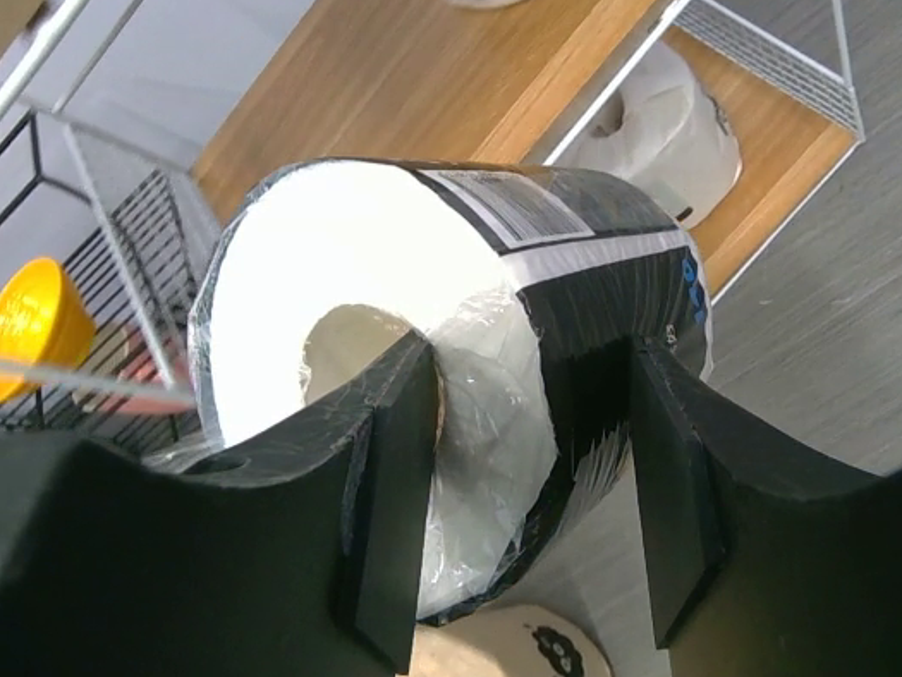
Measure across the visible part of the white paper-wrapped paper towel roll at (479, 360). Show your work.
Physical size ≈ 9.8 cm
Opposite edges: (268, 178), (614, 477)
Size in pixels = √((614 − 268)² + (477 − 178)²) = 457 px
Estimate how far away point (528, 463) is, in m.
0.12
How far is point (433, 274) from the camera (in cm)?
12.7
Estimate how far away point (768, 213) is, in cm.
46.0
